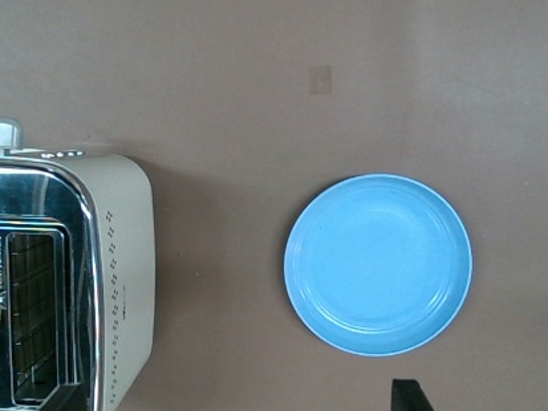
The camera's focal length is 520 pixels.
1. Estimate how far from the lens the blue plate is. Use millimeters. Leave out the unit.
560
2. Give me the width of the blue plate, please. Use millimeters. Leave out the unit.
199
